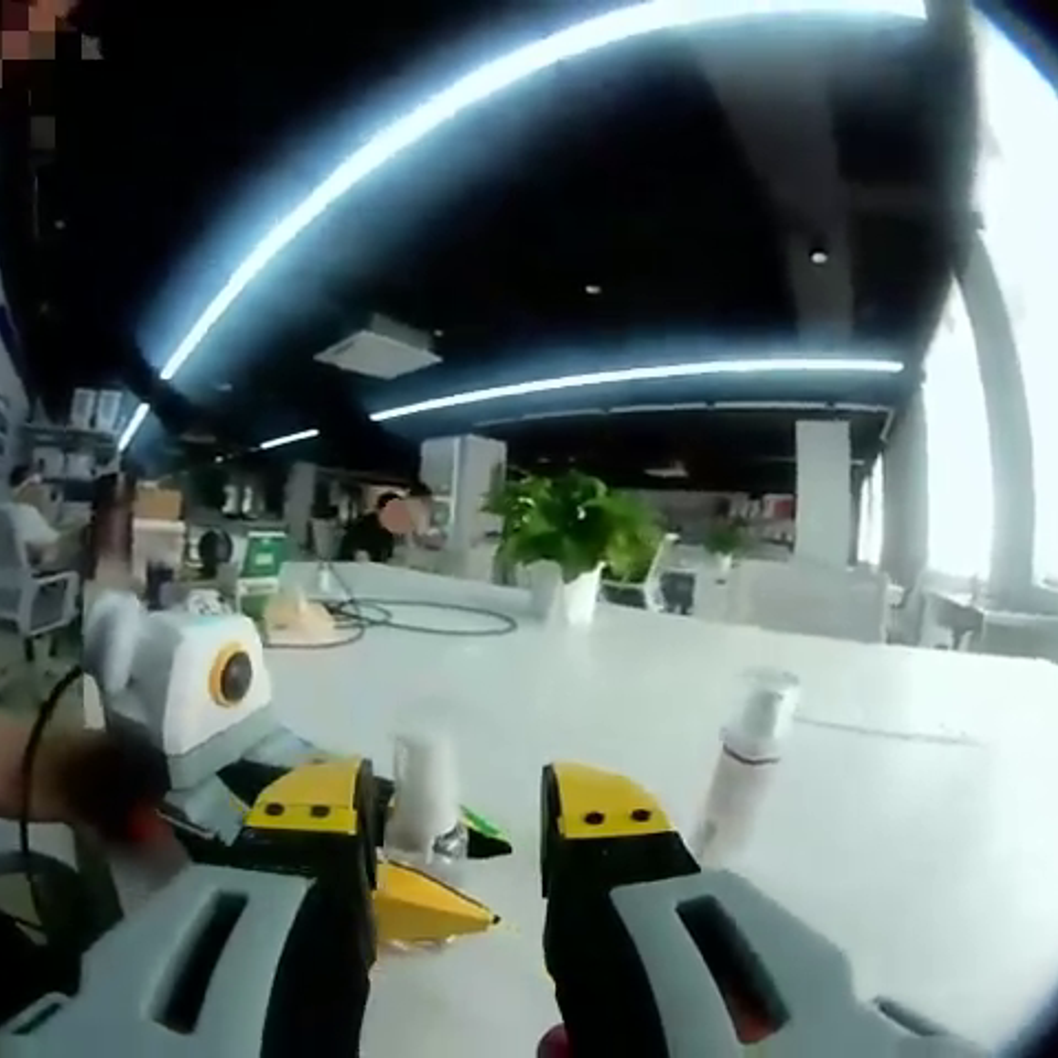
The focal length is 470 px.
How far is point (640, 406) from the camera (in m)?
4.61
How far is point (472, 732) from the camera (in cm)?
40.0
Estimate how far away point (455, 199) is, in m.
2.10
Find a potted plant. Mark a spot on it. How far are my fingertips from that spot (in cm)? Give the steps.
Where the fingertips would meet: pixel (511, 735), depth ≈ 12.8 cm
Potted plant: pixel (569, 527), depth ≈ 87.4 cm
Ahead = object depth - fingertip depth = 87.4 - 12.8 = 74.6 cm
Right of the fingertips ≈ 17.2 cm
Down from the fingertips ≈ -8.6 cm
Straight-line distance = √(ahead² + right² + down²) = √(74.6² + 17.2² + (-8.6)²) = 77.0 cm
